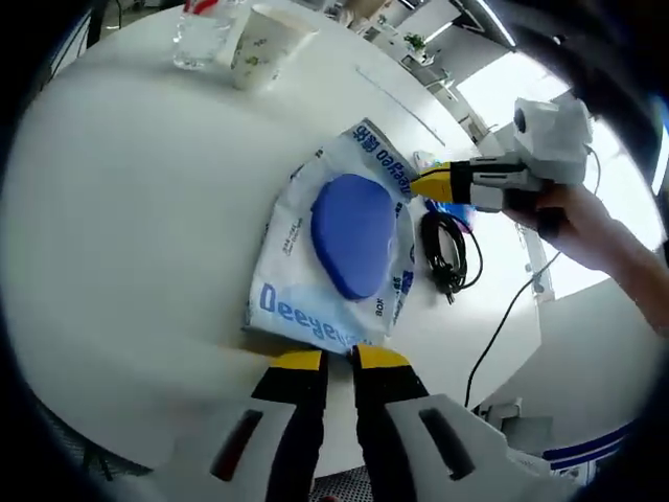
1. Is the spot at pixel x=339, y=408 nearer to the point the photo was taken from than the spot at pixel x=364, y=255? Write 1 for yes and 0 for no.
1
2. please estimate depth for the spot at pixel x=321, y=191
Measure in m. No need to be exact. Tell me briefly.
Close to 0.15 meters.
3. Between the spot at pixel x=200, y=288 and the spot at pixel x=306, y=100, which is nearer the lens? Tell me briefly.
The spot at pixel x=200, y=288.
4. Measure how far the spot at pixel x=200, y=288 and the spot at pixel x=364, y=255 are from each other. Measure in m. No need to be exact. Tell me briefly.
It comes to 0.11 meters.
5. Is it the spot at pixel x=384, y=300 or the spot at pixel x=345, y=143 that's farther from the camera? Tell me briefly.
The spot at pixel x=345, y=143 sits farther back.
